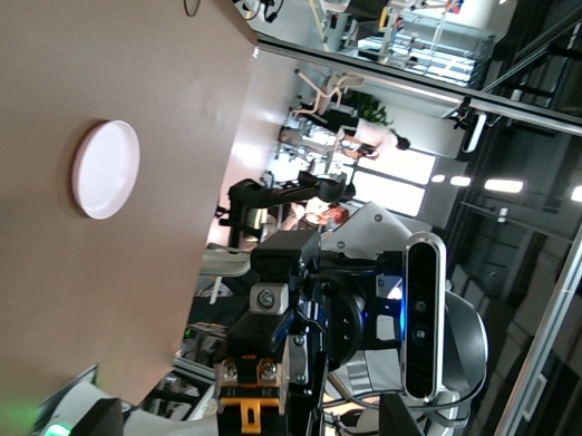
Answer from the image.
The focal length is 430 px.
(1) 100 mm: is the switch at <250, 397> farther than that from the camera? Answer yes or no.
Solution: Yes
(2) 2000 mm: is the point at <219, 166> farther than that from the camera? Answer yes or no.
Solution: No
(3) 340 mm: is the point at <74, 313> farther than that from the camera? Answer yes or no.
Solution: Yes
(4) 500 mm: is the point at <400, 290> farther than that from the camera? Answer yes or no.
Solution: No
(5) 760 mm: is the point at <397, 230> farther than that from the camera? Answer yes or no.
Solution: No
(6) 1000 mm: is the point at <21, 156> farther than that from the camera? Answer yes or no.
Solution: No
